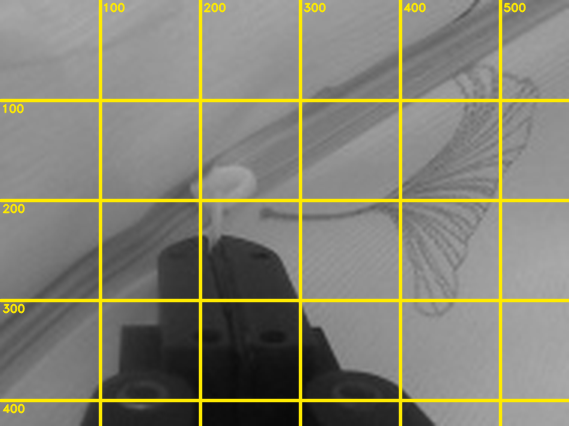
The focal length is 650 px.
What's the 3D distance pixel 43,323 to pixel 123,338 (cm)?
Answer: 2.4 cm
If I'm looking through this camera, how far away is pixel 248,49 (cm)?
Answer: 11.8 cm
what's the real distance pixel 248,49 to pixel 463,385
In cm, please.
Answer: 8.7 cm
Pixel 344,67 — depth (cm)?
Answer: 13.5 cm
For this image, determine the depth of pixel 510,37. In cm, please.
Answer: 15.6 cm
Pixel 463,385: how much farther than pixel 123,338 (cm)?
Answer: 6.4 cm
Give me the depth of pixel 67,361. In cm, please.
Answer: 10.1 cm
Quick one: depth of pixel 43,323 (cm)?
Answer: 10.2 cm
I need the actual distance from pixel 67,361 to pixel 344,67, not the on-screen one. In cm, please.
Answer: 7.8 cm
